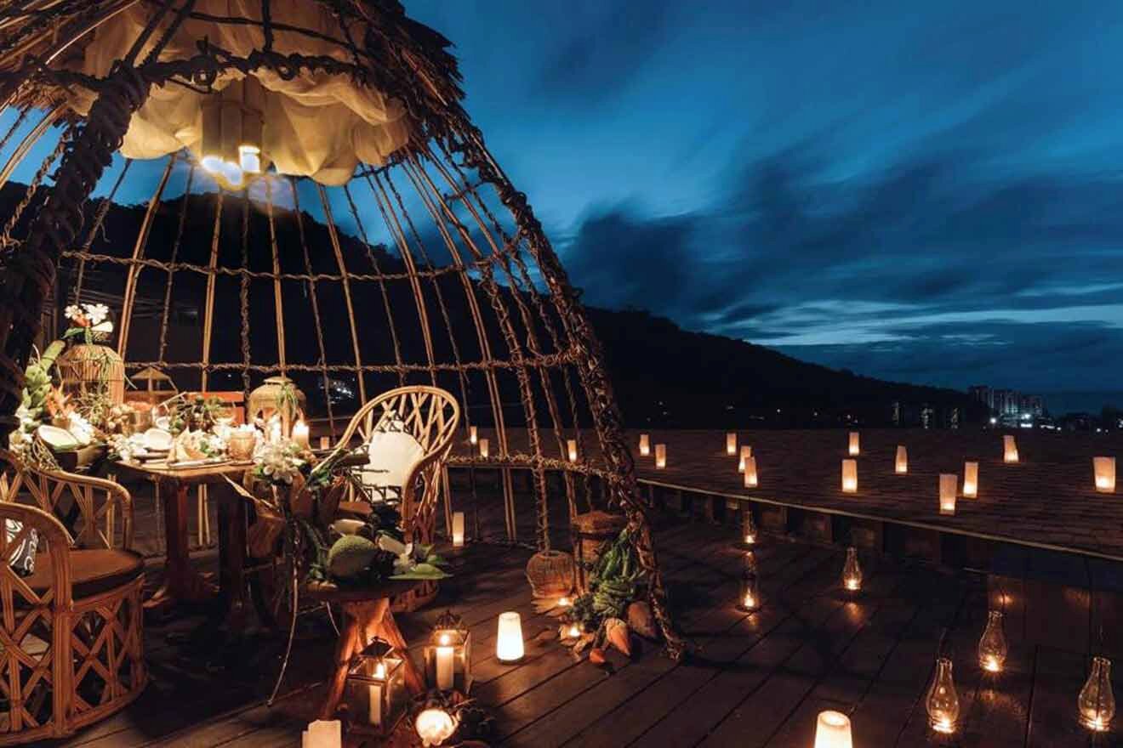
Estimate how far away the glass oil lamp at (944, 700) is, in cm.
234.6
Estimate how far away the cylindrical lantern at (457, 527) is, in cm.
502.7
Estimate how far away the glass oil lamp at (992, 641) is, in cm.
286.7
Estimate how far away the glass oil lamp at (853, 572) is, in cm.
394.1
